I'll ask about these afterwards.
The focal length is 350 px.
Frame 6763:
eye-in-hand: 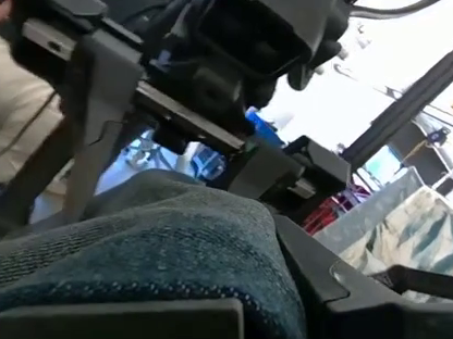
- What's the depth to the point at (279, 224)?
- That's 97mm.
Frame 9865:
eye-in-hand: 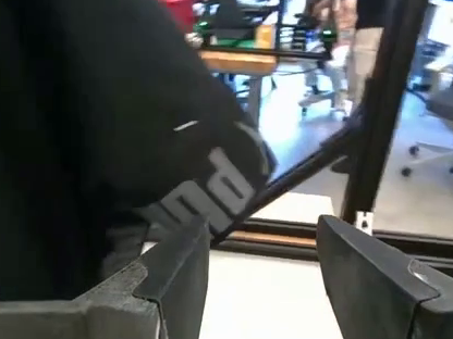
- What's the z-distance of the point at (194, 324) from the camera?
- I'd estimate 83mm.
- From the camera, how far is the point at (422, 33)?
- Looks like 405mm.
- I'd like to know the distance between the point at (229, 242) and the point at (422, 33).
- roughly 407mm
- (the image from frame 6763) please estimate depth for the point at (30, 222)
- Close to 505mm.
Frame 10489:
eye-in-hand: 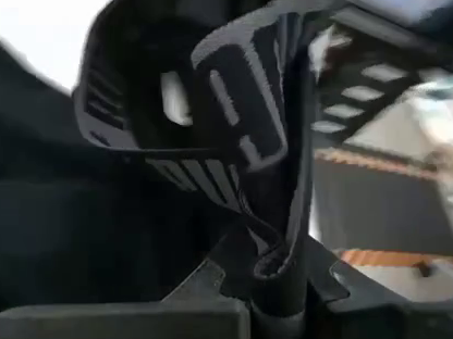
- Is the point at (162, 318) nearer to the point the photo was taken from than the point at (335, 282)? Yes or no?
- yes
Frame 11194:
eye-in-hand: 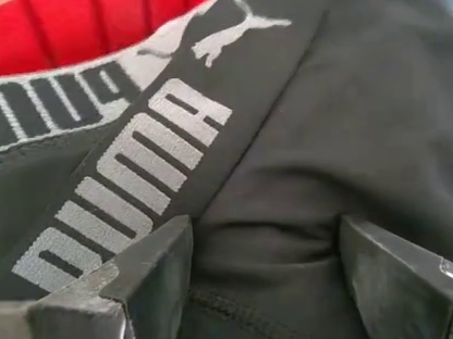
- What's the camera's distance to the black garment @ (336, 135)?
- The depth is 117mm.
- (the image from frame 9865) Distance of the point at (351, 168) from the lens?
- It's roughly 486mm from the lens.
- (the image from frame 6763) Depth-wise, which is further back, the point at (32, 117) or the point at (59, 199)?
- The point at (32, 117) is further away.
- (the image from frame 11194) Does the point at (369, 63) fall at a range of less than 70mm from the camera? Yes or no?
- no
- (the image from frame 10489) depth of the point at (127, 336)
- Estimated at 35mm.
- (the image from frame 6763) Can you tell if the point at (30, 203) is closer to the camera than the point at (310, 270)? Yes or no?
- no
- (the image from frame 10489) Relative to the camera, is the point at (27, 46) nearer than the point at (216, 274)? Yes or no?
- no
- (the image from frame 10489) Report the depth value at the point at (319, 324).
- The point at (319, 324) sits about 60mm away.
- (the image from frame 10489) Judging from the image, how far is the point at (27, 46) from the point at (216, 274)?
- Somewhere around 259mm.
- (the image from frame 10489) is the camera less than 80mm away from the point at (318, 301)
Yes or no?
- yes
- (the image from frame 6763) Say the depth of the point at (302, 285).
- The point at (302, 285) sits about 67mm away.
